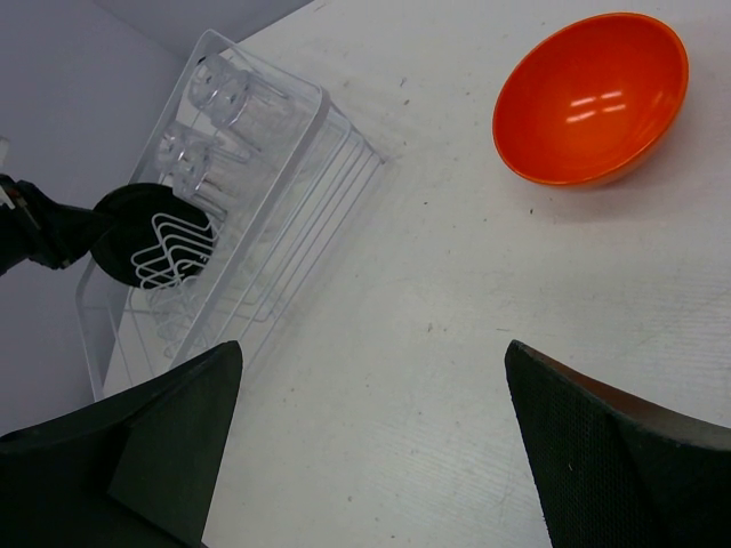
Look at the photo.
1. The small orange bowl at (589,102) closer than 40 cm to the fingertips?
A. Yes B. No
A
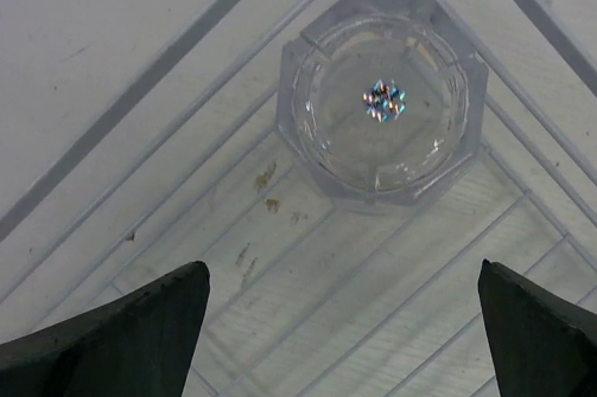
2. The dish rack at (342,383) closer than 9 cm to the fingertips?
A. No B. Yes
A
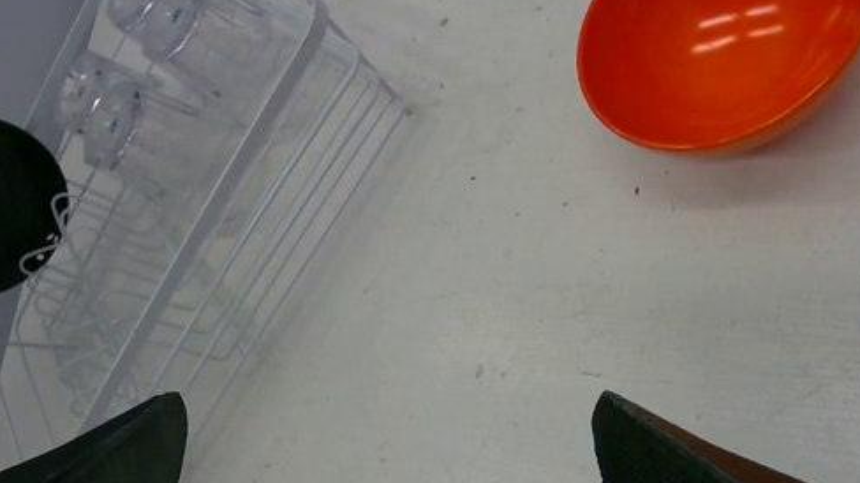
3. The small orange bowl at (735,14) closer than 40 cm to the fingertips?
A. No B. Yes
B
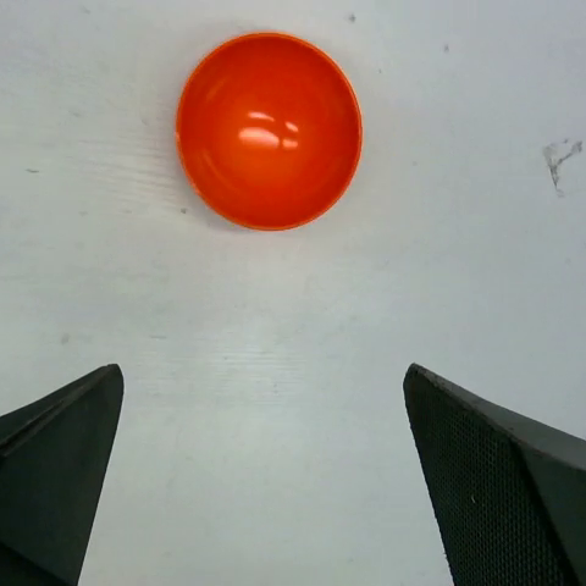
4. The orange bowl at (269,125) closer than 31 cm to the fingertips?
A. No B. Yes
B
